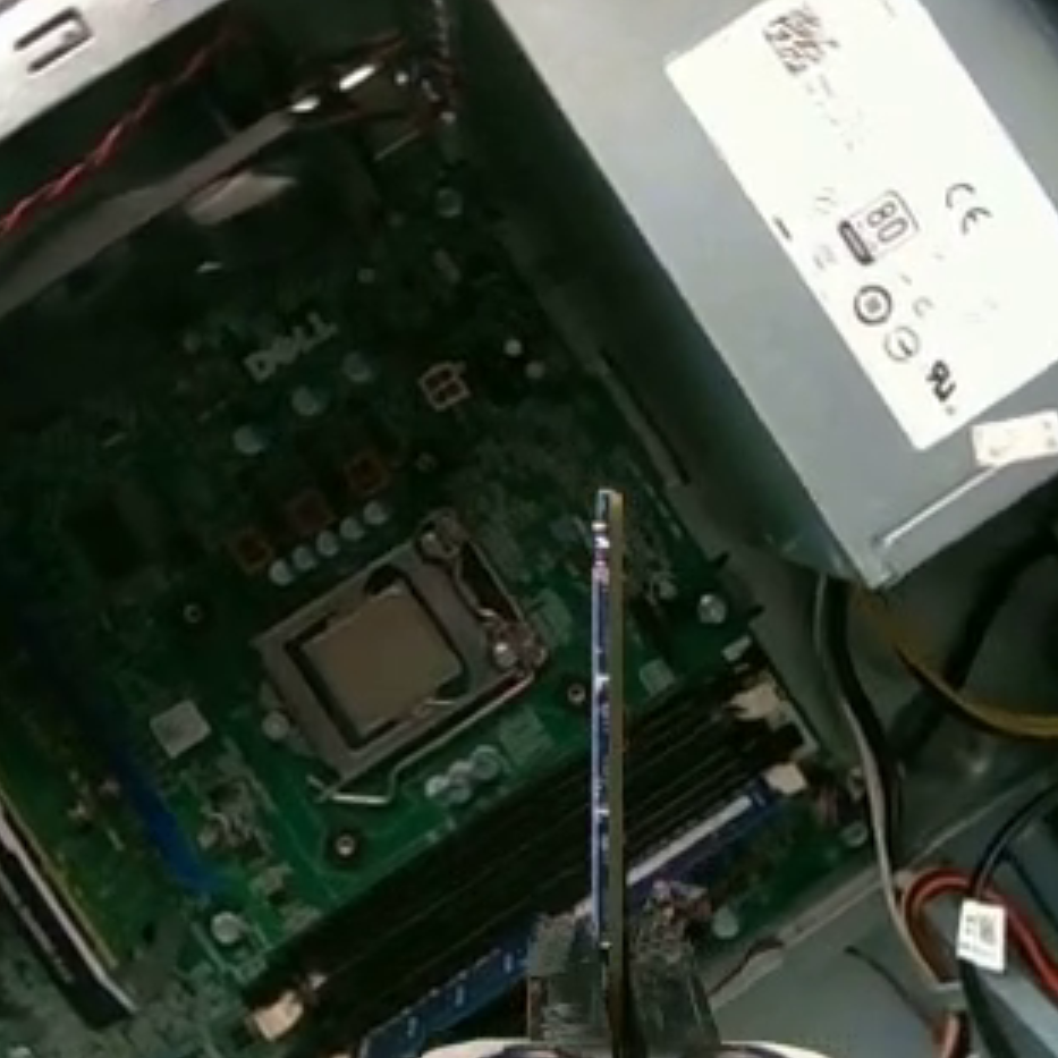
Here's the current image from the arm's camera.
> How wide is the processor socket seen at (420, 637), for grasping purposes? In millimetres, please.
Something like 65 millimetres.
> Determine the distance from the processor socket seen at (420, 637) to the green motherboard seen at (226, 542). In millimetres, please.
~58 millimetres
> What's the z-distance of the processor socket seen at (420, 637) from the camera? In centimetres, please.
I'd estimate 36.1 centimetres.
